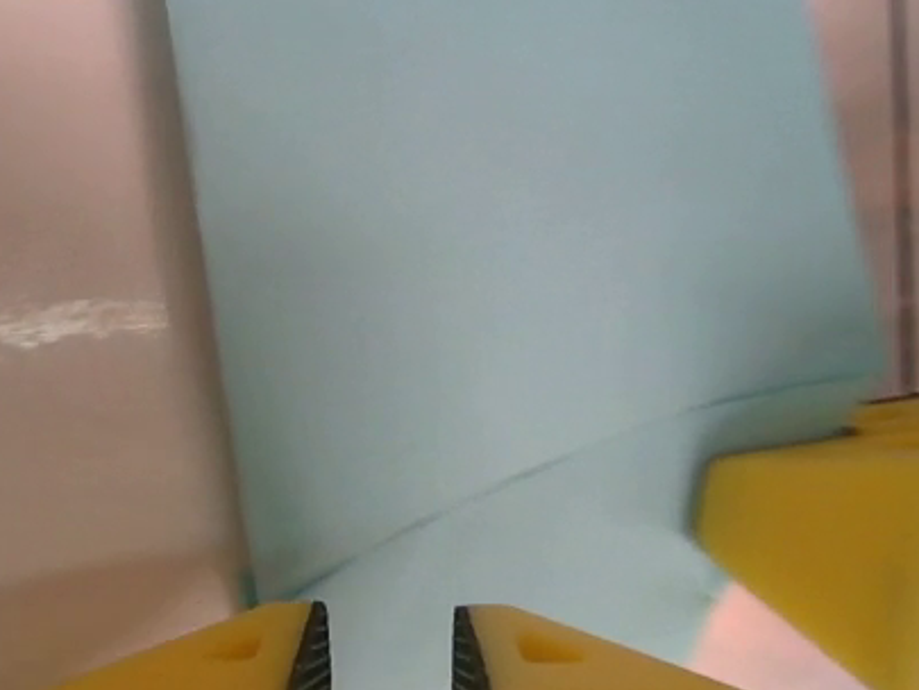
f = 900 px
Tell me the gap between the fingertips and the curled sheet near x=532, y=243. Tell me briefly.
=> Estimated at 2.6 in.
